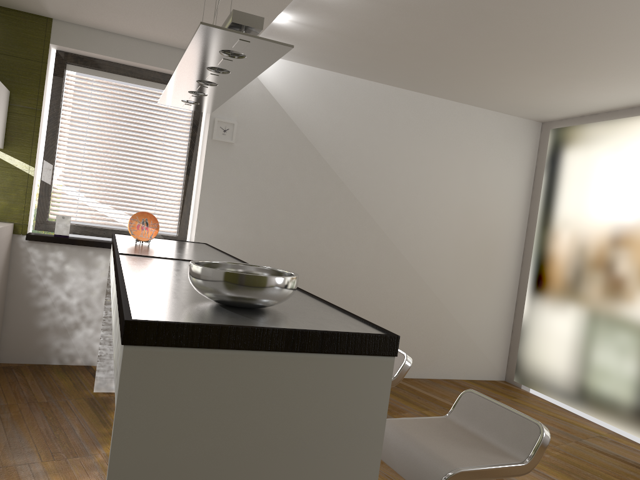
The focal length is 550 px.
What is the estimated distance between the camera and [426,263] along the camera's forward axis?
5439 millimetres

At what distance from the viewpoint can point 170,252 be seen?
3.01m

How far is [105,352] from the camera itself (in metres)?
3.92

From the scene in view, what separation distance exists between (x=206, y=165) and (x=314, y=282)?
1414 millimetres

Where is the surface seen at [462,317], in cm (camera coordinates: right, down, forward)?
(145, 79, 564)

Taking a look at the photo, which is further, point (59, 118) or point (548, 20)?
point (59, 118)

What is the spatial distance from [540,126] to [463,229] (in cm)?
141

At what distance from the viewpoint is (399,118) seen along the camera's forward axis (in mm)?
5215

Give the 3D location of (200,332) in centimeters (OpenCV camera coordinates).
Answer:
(-26, 20, 122)

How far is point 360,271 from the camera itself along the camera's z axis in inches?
204

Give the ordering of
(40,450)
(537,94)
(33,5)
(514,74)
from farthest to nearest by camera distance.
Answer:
(537,94), (514,74), (33,5), (40,450)

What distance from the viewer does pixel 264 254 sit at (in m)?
4.84

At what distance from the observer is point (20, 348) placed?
14.2 feet

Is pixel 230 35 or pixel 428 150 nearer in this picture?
pixel 230 35

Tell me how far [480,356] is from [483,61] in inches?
120

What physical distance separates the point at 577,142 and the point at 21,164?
488 centimetres

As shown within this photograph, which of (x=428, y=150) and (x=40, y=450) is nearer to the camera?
(x=40, y=450)

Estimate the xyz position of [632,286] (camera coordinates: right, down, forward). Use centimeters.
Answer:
(259, 39, 459)

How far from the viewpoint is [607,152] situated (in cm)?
498

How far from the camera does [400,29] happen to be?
3.70m

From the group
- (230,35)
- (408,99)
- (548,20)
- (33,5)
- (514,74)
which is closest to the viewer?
(230,35)

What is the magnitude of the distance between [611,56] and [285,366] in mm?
3483

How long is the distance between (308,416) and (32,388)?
323 cm
